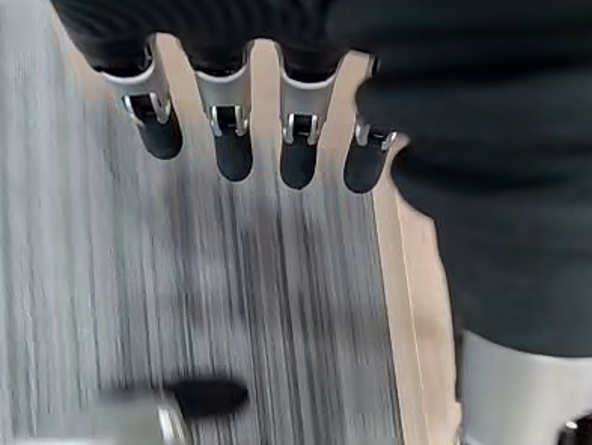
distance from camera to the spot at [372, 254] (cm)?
70.3
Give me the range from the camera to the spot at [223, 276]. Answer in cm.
63.3
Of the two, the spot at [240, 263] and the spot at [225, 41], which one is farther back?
spot at [240, 263]
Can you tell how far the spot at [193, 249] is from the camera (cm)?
63.0
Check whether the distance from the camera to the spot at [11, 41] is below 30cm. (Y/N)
N
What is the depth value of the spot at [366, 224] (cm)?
71.2
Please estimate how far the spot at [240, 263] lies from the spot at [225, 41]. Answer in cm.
57.5
